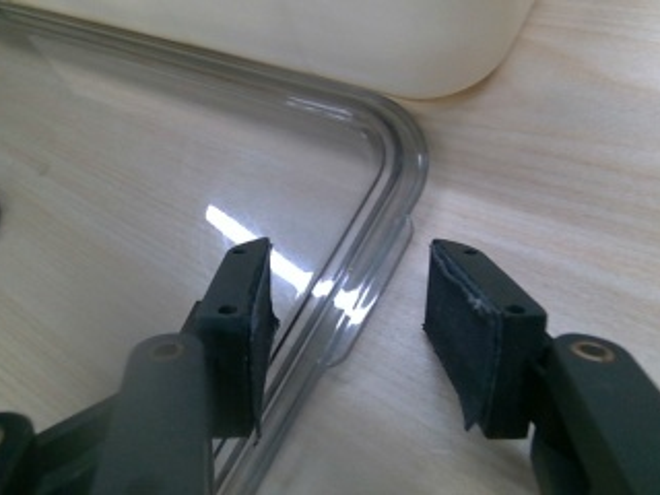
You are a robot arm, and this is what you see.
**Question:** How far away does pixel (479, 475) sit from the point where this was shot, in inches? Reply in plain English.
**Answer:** From the lens, pixel (479, 475) is about 3.8 inches away.

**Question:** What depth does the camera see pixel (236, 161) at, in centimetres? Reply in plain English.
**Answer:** Along the camera's viewing axis, pixel (236, 161) is 15.0 centimetres out.

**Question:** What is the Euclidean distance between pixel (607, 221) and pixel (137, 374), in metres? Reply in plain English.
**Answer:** Measured in 3D, the distance from pixel (607, 221) to pixel (137, 374) is 0.114 metres.

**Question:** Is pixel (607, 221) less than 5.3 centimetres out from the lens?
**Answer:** no

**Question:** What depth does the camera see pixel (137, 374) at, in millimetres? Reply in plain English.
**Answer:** The range from the camera to pixel (137, 374) is 61 millimetres.

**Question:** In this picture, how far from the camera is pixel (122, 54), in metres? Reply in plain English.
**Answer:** The distance from the camera to pixel (122, 54) is 0.189 metres.

